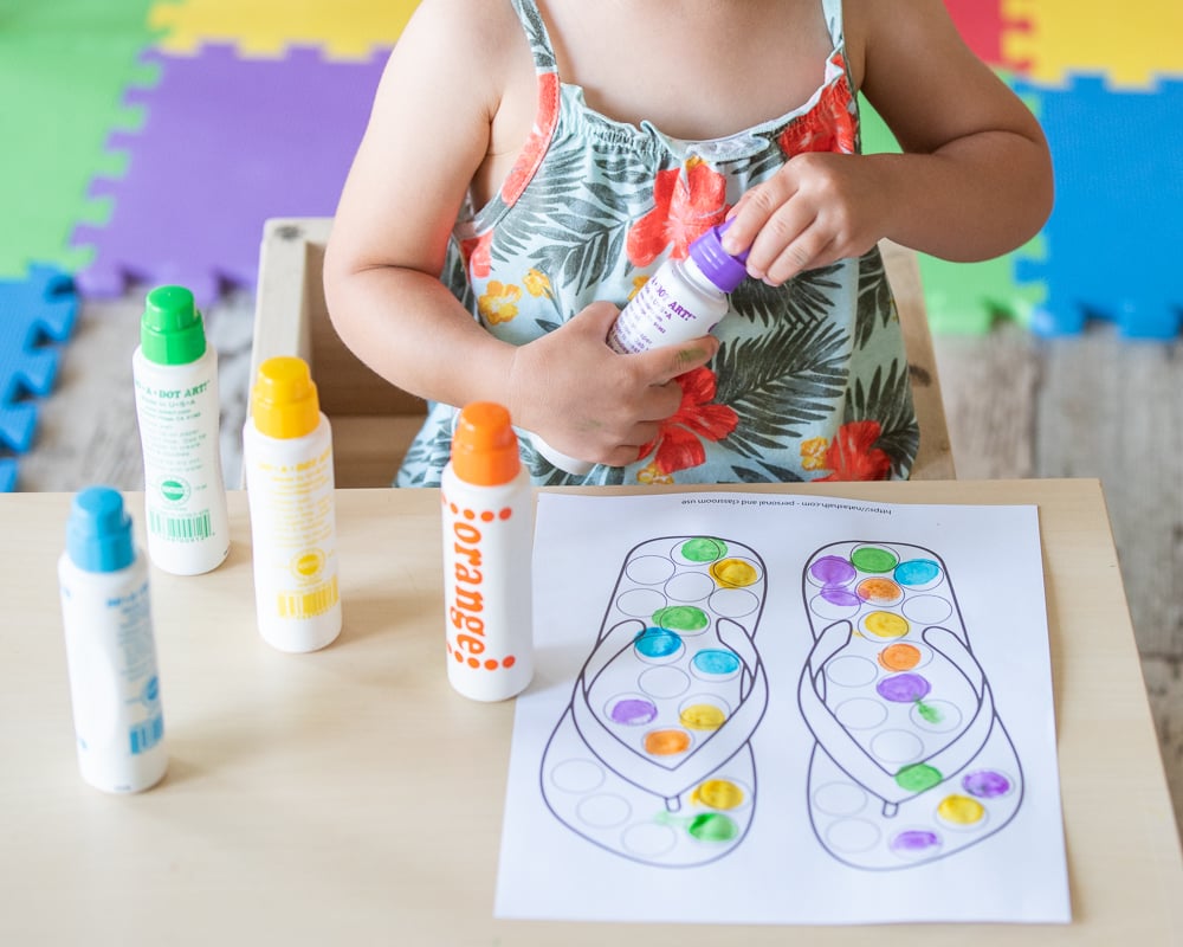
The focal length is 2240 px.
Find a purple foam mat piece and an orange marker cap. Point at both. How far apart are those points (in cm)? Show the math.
Purple foam mat piece: pixel (225, 166), depth ≈ 203.9 cm
Orange marker cap: pixel (485, 445), depth ≈ 80.4 cm
Offset in the image plane ≈ 39.9 cm
Depth offset = 203.9 - 80.4 = 123.5 cm
Straight-line distance = sqrt(offset in the image plane^2 + depth offset^2) = sqrt(39.9^2 + 123.5^2) = 129.8 cm
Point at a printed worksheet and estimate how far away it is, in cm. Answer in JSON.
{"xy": [783, 715], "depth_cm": 86.4}
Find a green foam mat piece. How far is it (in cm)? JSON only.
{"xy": [963, 281], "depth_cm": 191.9}
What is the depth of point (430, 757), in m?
0.845
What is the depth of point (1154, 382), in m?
1.844
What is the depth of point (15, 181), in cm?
202.0
